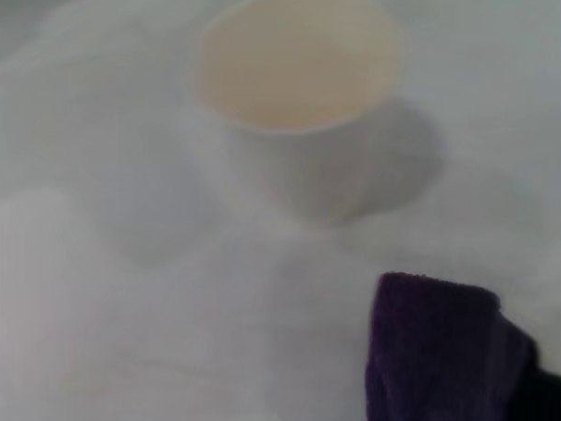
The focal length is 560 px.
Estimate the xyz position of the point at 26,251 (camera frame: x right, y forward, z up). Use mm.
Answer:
(-122, 274, -20)

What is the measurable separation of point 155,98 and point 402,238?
0.156 metres

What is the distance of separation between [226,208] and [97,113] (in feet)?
0.325

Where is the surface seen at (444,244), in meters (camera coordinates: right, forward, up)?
(0.074, 0.251, -0.015)

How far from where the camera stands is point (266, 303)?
247mm

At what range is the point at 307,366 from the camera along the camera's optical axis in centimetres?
23.2

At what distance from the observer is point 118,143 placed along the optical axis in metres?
0.300

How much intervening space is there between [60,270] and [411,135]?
0.597 feet

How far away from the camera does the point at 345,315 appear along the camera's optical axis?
24.1 cm

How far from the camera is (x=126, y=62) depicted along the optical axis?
32.8 centimetres

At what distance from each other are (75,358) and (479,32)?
264mm

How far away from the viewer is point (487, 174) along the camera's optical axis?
0.266m

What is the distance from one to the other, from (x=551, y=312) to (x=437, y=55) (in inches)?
5.82

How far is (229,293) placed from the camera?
251 millimetres

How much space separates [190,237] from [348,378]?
9.8 centimetres

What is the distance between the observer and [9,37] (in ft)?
1.164

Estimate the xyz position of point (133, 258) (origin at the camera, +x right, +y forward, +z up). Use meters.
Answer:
(-0.069, 0.265, -0.023)

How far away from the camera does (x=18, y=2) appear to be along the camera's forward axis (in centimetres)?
37.3
